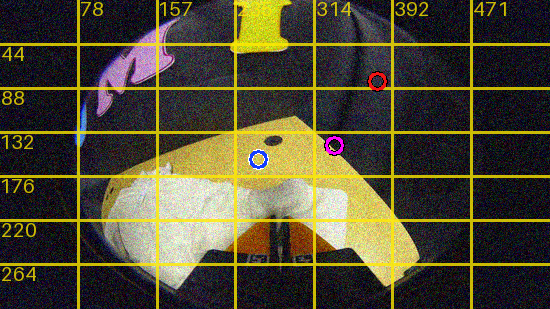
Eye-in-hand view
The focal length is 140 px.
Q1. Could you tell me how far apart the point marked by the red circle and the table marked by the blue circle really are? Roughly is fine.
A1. 463 millimeters.

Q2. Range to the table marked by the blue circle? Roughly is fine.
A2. 337 millimeters.

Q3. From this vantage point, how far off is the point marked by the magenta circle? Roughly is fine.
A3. 526 millimeters.

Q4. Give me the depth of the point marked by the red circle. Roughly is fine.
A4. 276 millimeters.

